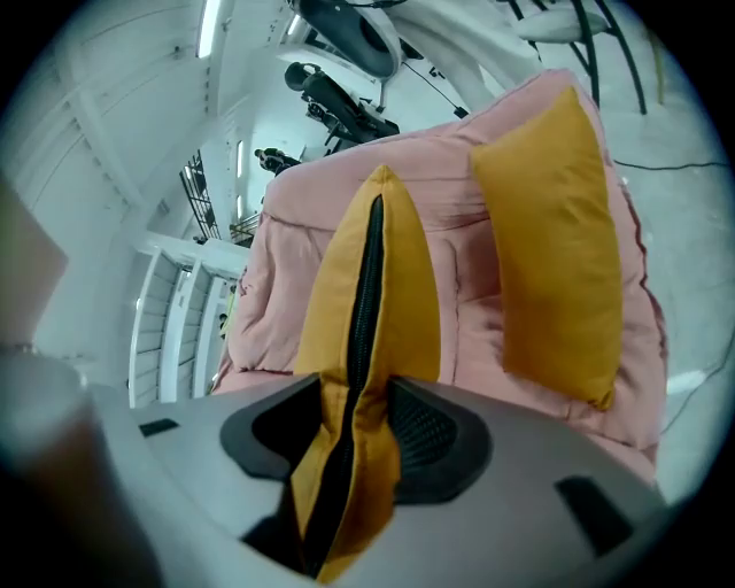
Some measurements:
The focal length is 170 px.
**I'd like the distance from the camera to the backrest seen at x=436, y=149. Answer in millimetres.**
Approx. 237 millimetres.

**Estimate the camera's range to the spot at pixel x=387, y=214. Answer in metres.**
Approx. 0.101 metres.

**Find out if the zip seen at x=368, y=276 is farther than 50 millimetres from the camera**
Yes.

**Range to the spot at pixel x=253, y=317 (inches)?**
Approx. 13.4 inches.

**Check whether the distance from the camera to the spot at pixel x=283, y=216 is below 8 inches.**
No.

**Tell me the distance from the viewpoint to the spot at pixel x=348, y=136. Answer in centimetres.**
Approx. 113.6 centimetres.

